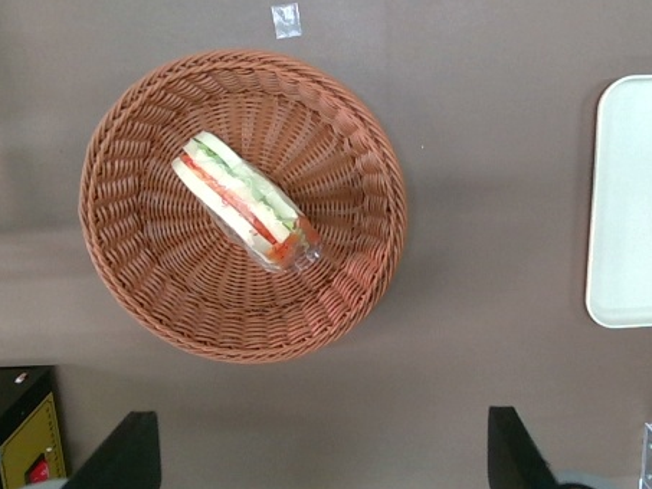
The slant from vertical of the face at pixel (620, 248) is 89 deg.
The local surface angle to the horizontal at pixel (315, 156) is 0 deg.
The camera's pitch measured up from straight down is 17 deg.
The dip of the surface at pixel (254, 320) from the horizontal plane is 54 deg.
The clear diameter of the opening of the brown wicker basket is 27.4 cm.
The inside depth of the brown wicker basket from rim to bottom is 4.6 cm.
